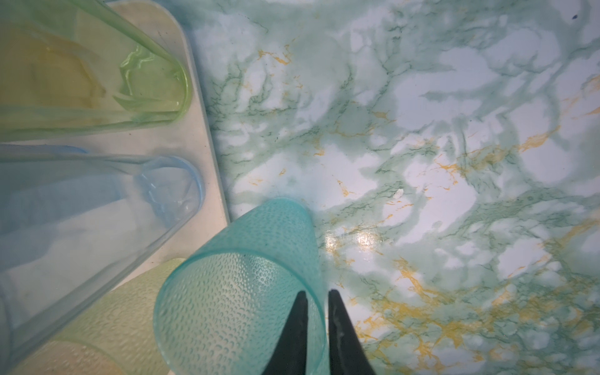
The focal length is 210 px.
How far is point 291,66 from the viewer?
181 mm

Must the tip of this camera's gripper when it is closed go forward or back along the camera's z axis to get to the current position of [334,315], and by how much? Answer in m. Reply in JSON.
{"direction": "back", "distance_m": 0.018}

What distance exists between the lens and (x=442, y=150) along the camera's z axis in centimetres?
19.4

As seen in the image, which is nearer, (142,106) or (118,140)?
(142,106)

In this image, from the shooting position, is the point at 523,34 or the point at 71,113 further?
the point at 523,34

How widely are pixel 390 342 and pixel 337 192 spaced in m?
0.170

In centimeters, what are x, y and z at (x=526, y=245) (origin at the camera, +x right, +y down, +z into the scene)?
(21.6, 5.8, 21.1)

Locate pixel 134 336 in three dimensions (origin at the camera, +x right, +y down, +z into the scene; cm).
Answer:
(-10.9, 8.8, 12.9)

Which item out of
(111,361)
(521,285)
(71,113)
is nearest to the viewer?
(71,113)

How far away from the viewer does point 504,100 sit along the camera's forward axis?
0.186 meters

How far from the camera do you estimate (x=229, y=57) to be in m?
0.179

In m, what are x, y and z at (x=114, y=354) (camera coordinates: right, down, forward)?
(-0.111, 0.090, 0.118)

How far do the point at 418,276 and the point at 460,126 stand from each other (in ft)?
0.465

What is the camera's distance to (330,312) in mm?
85

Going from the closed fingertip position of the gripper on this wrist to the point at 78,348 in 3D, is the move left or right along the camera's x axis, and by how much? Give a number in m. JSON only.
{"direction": "left", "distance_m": 0.128}

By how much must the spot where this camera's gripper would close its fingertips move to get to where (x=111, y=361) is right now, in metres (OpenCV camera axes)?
(-0.112, 0.041, 0.021)

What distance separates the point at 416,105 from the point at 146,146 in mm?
247

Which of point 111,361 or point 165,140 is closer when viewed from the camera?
point 111,361

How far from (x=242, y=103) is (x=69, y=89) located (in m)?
0.109

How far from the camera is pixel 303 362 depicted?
6.2 centimetres

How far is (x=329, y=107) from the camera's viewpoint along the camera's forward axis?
0.187 meters

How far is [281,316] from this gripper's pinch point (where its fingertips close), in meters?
0.070

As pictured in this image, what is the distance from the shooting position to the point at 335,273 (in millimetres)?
217

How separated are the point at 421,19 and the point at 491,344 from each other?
12.54 inches

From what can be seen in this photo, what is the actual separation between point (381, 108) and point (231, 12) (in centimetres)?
14.6

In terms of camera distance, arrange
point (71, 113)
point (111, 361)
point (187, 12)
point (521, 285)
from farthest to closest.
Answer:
point (521, 285)
point (187, 12)
point (111, 361)
point (71, 113)

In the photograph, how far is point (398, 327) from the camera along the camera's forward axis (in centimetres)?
22.9
